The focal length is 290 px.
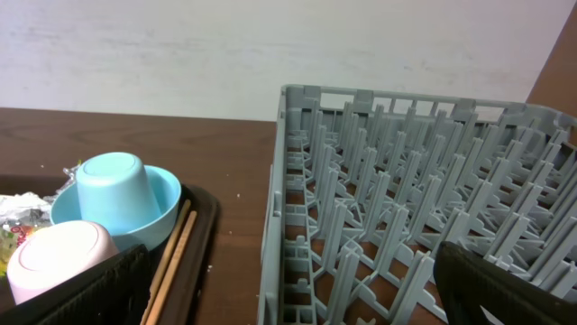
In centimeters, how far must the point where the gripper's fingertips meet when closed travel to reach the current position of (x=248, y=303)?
19.3

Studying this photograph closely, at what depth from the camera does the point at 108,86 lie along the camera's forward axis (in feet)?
1.859

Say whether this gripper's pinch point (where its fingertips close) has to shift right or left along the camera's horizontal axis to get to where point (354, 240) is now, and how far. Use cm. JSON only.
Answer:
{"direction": "right", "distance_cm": 7.6}

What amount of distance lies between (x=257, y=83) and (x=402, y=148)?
0.313 metres

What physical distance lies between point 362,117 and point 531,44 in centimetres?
38.5

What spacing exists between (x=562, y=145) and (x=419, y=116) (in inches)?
8.03

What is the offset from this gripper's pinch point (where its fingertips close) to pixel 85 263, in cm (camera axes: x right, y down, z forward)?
(-12.8, 3.0, 9.1)

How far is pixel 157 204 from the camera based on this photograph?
0.308 meters

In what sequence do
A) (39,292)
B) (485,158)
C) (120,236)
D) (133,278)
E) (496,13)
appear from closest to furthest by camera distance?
1. (133,278)
2. (39,292)
3. (120,236)
4. (485,158)
5. (496,13)

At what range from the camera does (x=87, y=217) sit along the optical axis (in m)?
0.268

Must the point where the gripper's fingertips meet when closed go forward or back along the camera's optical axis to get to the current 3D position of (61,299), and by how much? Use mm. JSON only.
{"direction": "back", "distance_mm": 35}

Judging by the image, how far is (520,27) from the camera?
1.781ft

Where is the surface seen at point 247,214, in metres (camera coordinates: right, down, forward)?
(-0.048, 0.066, 0.365)

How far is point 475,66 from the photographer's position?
0.576 meters

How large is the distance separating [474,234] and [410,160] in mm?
122

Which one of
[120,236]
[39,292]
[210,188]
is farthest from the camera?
[210,188]

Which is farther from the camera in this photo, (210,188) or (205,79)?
(205,79)

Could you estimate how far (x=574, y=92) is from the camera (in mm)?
523

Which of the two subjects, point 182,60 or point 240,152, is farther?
point 182,60

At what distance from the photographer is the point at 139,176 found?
276 millimetres

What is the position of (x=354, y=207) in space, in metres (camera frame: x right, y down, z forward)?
(0.087, 0.058, 0.368)

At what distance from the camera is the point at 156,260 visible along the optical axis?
0.947 feet

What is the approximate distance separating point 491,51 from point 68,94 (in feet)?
2.735

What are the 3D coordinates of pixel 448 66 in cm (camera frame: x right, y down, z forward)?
(32.1, -18.7, 57.4)

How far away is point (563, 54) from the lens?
546 millimetres

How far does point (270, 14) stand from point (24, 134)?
0.468 metres

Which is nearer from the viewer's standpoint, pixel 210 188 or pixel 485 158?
pixel 210 188
